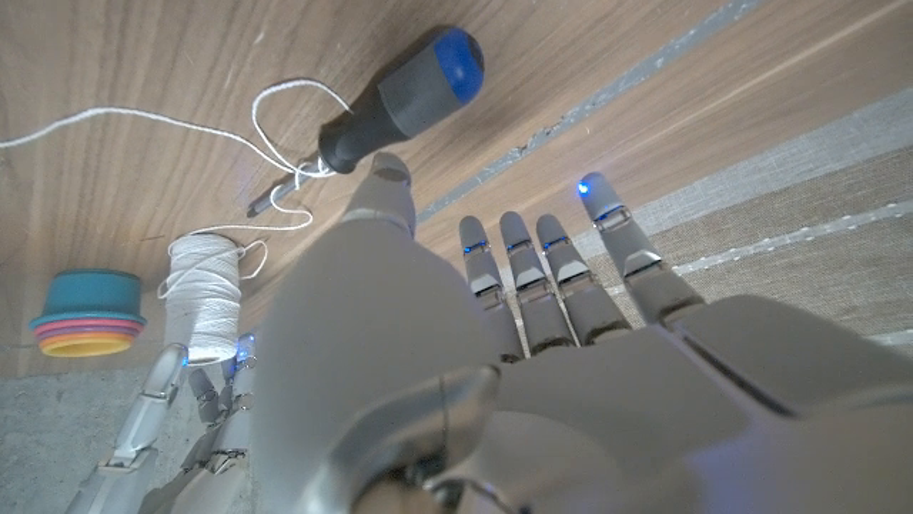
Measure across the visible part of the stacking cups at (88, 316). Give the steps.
True size ≈ 8.0 cm
Opposite edges: (88, 270), (88, 356)
Apparent size = 356 - 270 = 86 px
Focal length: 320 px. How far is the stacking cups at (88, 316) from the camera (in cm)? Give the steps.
Depth = focal length · true size / apparent size = 320 · 8.0 / 86 = 29.8 cm
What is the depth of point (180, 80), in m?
0.163
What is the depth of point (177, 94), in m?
0.169
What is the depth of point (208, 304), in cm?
27.3
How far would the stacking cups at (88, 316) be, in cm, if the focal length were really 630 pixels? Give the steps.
Depth = focal length · true size / apparent size = 630 · 8.0 / 86 = 58.6 cm
